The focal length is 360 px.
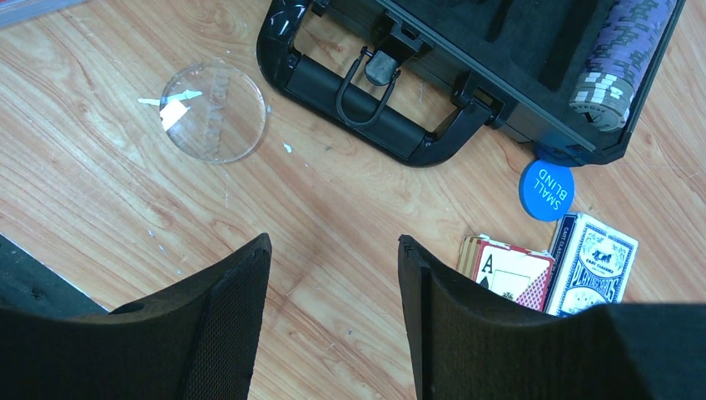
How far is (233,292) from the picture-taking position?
0.099m

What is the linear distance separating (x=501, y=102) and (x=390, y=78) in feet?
0.220

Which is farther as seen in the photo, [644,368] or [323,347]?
[323,347]

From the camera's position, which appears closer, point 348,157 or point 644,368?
point 644,368

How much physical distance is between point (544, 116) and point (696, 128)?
0.236m

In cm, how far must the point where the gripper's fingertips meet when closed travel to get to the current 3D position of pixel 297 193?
8.5

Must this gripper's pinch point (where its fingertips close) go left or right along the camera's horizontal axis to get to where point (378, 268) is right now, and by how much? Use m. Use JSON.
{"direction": "right", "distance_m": 0.025}

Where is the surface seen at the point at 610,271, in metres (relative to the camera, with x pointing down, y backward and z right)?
(0.058, -0.278, 0.205)

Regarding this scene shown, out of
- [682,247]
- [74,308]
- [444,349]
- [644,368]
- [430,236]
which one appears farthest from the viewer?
[682,247]

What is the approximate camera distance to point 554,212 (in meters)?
0.278

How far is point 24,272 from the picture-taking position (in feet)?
0.616

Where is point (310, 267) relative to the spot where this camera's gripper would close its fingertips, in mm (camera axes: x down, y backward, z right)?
(25, -80, -19)

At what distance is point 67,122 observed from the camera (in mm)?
190

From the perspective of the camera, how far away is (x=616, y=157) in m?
0.232

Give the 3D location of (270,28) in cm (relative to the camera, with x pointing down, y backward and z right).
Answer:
(-9.1, -19.2, -4.3)

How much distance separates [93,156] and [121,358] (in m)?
0.183

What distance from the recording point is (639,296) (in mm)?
315

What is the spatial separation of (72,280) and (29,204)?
4.5 cm

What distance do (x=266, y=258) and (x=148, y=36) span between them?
0.503 ft

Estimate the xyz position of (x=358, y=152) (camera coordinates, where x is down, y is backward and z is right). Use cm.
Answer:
(-3.0, -23.7, 0.6)

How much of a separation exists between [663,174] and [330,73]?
0.319 m

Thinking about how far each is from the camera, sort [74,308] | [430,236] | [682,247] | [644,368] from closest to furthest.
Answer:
1. [644,368]
2. [74,308]
3. [430,236]
4. [682,247]

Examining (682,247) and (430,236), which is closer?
(430,236)

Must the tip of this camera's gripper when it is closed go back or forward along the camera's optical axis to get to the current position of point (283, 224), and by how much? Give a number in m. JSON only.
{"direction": "forward", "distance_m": 0.075}

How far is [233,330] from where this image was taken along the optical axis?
9.8 cm

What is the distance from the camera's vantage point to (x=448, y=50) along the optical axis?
195 mm

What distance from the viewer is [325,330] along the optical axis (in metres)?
0.233
